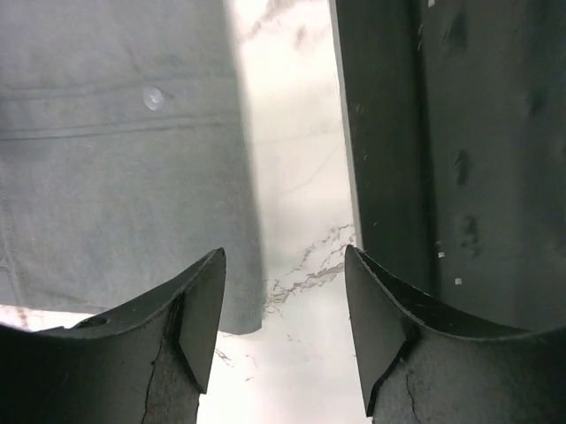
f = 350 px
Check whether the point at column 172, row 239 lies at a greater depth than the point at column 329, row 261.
yes
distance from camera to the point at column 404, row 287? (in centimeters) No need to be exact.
10cm
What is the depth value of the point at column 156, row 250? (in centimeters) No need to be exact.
22cm
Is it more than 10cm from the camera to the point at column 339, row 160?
yes
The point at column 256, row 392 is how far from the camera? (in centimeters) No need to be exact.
23cm
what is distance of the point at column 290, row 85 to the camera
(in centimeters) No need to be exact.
18cm
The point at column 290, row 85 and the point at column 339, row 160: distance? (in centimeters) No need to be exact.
5cm
